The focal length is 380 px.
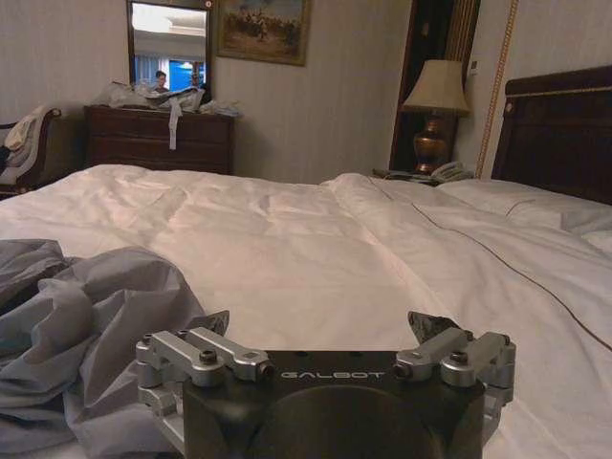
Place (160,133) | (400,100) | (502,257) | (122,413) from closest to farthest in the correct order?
(122,413) → (502,257) → (160,133) → (400,100)

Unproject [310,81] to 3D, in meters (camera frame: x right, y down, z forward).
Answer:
(0.088, -1.459, 3.613)

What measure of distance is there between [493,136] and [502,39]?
56.7 cm

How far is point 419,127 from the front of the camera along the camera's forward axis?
11.688 ft

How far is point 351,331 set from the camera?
0.55 meters

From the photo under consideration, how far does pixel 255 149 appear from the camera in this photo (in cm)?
373.8

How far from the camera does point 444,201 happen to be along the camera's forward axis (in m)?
1.38

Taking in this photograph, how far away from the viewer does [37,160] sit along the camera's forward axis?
2.79m

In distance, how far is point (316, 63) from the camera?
140.68 inches

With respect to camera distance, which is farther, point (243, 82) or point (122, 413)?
point (243, 82)

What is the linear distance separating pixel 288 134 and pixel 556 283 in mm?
3329

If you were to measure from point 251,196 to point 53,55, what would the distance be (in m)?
3.09

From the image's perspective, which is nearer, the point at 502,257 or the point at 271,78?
the point at 502,257

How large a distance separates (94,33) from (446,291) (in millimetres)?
3815

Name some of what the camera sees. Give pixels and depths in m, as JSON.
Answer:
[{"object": "clothes", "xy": [86, 316], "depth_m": 0.373}]

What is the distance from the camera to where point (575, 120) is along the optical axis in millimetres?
1612

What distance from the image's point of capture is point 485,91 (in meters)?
2.35

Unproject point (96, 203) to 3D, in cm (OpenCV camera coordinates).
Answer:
(-62.3, -8.8, 113.1)
